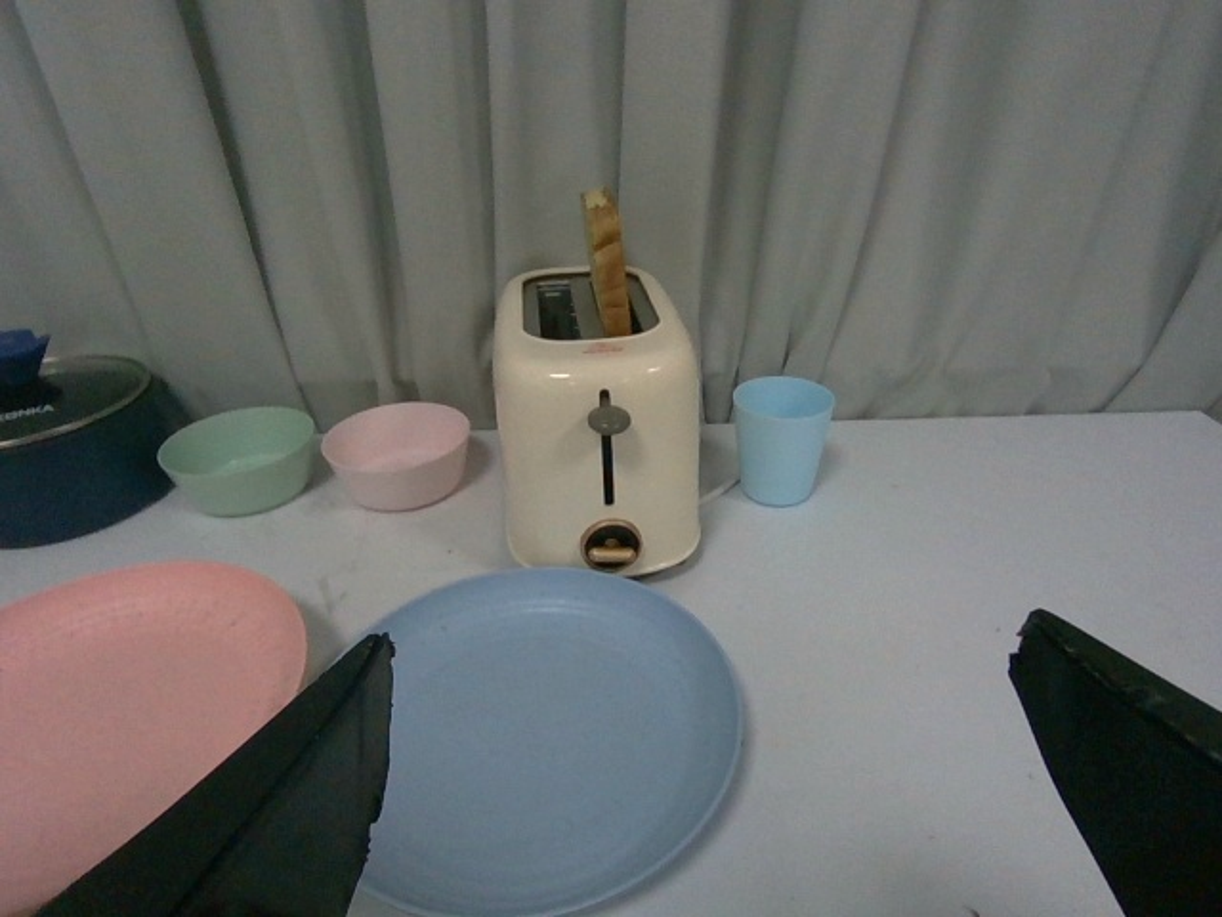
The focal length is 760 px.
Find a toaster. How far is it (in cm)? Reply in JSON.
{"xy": [596, 409], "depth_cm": 43.2}
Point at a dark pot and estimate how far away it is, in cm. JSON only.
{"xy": [86, 428], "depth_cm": 55.3}
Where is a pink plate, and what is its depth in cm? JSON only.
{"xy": [138, 669], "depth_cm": 44.8}
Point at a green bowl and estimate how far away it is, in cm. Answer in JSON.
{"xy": [226, 482], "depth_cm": 57.3}
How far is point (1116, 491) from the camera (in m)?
0.607
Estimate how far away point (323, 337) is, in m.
0.650
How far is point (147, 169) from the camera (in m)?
0.555
